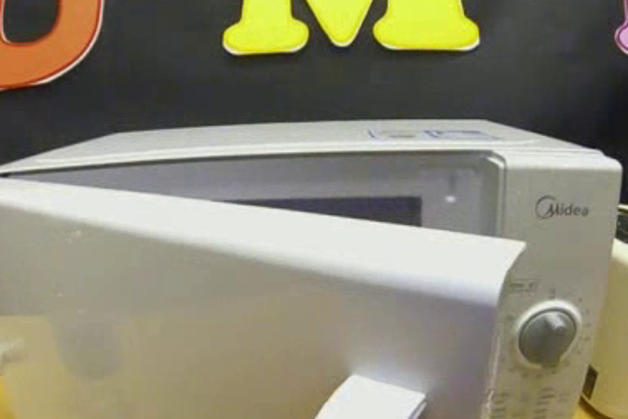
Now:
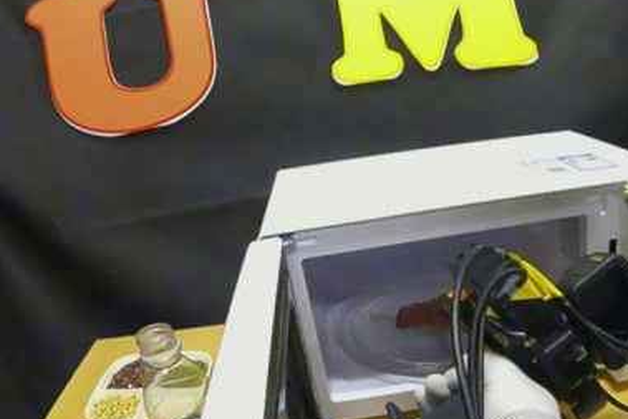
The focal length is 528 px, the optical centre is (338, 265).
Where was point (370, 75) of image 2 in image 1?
[267, 45]
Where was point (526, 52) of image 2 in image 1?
[464, 35]
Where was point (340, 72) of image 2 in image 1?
[232, 39]
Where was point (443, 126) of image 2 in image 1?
[341, 107]
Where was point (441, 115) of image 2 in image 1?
[345, 96]
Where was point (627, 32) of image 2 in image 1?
[599, 26]
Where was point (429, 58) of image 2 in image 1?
[341, 32]
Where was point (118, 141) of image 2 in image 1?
out of view
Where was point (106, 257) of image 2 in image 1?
out of view
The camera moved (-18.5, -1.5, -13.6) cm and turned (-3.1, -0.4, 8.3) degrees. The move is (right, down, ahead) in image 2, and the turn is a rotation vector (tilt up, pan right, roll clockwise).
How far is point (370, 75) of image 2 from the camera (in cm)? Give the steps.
In image 1: (267, 45)
Lens distortion: too large to triangulate
Estimated depth ≈ 75.8 cm
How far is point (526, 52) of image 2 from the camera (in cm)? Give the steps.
In image 1: (464, 35)
Lens distortion: too large to triangulate
Estimated depth ≈ 75.5 cm
